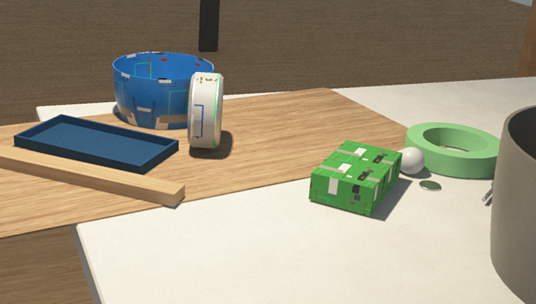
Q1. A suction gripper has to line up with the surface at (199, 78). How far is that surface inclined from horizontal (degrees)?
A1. 14 degrees

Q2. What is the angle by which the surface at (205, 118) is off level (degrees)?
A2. 82 degrees

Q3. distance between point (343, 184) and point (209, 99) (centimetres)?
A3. 17.9 cm

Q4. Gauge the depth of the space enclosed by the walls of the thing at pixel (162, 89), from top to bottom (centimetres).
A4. 6.3 cm

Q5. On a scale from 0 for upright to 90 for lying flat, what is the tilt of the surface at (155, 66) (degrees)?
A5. 3 degrees

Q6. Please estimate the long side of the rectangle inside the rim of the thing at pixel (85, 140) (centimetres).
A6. 15.2 cm

